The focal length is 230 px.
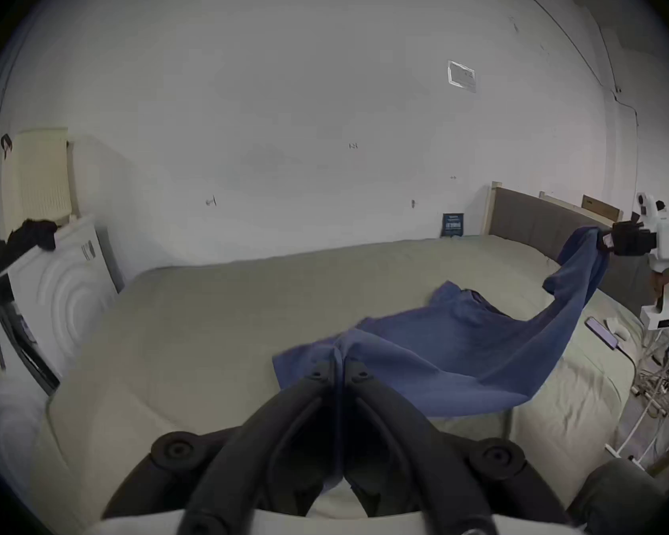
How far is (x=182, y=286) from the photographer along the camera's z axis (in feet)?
2.33

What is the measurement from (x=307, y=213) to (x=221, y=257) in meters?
0.45

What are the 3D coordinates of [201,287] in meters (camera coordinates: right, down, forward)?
(-0.468, 0.071, 0.710)

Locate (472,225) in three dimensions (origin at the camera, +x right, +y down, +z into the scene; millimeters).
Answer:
(894, -272, 1266)

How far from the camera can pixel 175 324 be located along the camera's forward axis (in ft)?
1.72

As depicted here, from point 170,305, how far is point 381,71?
4.200 feet

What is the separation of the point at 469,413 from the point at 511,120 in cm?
175.4

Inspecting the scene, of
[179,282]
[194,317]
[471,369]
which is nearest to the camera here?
[471,369]

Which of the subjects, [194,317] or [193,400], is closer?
[193,400]

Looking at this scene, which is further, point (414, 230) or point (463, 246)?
point (414, 230)

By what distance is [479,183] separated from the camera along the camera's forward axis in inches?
45.30

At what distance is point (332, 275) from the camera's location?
2.574 feet

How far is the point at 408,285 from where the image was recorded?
0.71 meters

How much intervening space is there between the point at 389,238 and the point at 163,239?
1.12 m

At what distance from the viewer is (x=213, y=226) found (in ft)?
2.96

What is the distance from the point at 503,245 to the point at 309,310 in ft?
3.60

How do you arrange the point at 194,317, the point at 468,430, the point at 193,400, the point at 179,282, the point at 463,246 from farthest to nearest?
the point at 463,246 > the point at 179,282 > the point at 194,317 > the point at 193,400 > the point at 468,430

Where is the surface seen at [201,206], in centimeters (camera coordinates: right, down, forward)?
(-58.1, -26.4, 85.6)

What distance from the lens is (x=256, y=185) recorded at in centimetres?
88.4

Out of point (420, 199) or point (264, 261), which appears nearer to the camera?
point (264, 261)

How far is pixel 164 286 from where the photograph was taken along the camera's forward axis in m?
0.71

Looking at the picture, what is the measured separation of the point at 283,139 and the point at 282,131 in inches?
1.45

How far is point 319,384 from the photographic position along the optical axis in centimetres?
8.6
